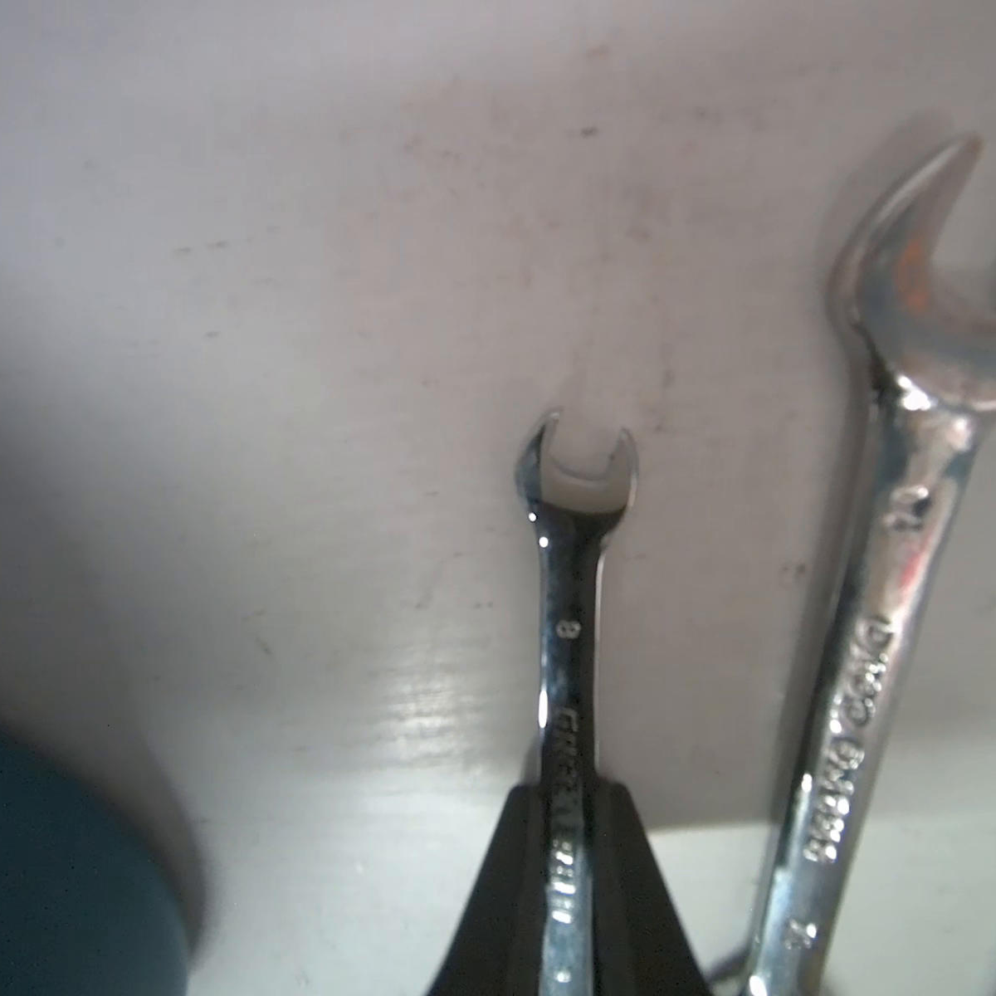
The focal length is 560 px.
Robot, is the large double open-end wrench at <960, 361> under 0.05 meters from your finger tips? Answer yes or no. No.
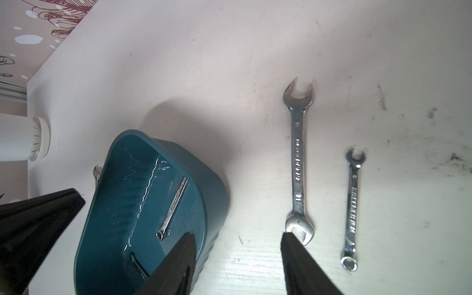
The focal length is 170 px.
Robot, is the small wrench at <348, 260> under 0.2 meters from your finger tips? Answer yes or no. Yes.
